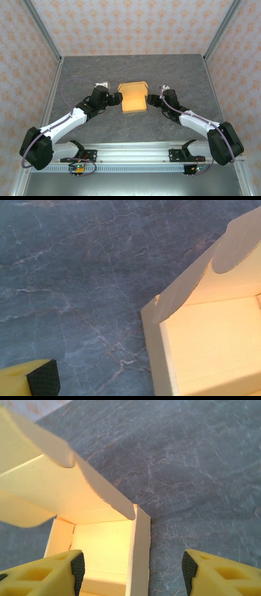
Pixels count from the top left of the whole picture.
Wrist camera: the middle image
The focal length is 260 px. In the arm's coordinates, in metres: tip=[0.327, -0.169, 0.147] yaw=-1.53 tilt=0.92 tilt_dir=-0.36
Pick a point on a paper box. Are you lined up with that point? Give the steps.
Paper box: at (224, 348)
Spot straight below the gripper: (99, 374)
Error right in the image: about 0.123 m
Error up in the image: about 0.025 m
Image right, in the arm's axes = (cos(yaw), sin(yaw)) = (cos(-1.53), sin(-1.53)) = (0.041, -0.999)
Image up, in the arm's axes = (-sin(yaw), cos(yaw)) = (0.999, 0.041)
Move = error right * image right + error up * image up = 0.123 * (0.041, -0.999) + 0.025 * (0.999, 0.041) = (0.030, -0.122) m
Target = tip + move = (0.327, -0.169) + (0.030, -0.122) = (0.357, -0.291) m
Length of the move = sqrt(0.030^2 + (-0.122)^2) = 0.126 m
Lined up (within 0.02 m)? 0.126 >= 0.02, so no
